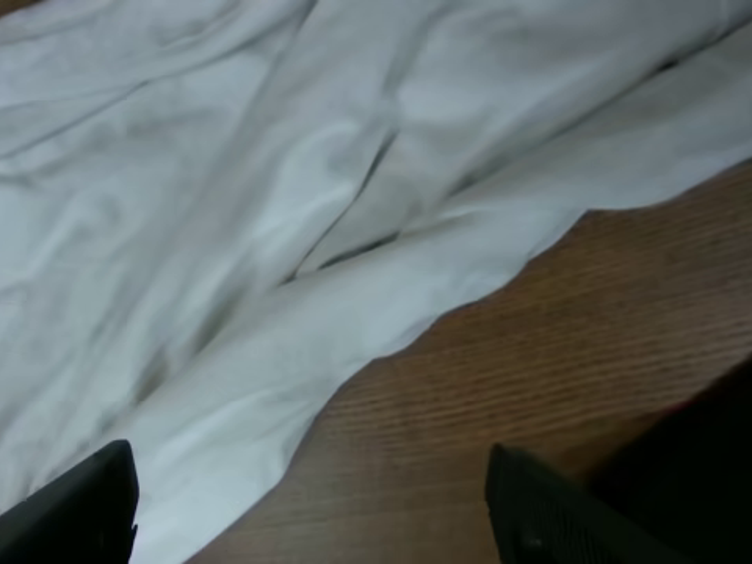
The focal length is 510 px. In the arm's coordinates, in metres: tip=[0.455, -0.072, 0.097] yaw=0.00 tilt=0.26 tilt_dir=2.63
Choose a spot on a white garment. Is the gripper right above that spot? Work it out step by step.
White garment: at (176, 196)
Going straight down, the gripper lands at: (385, 292)
Gap right in the image ≈ -0.086 m
Gap up in the image ≈ 0.032 m
Image right, in the arm's axes = (cos(yaw), sin(yaw)) = (cos(0.00), sin(0.00)) = (1.000, 0.000)
Image up, in the arm's axes = (-sin(yaw), cos(yaw)) = (0.000, 1.000)
Move = gap right * image right + gap up * image up = -0.086 * (1.000, 0.000) + 0.032 * (0.000, 1.000) = (-0.086, 0.032) m
Target = tip + move = (0.455, -0.072) + (-0.086, 0.032) = (0.369, -0.040) m
Distance to move = sqrt((-0.086)^2 + 0.032^2) = 0.092 m
Lined up (within 0.02 m)? 0.092 >= 0.02, so no
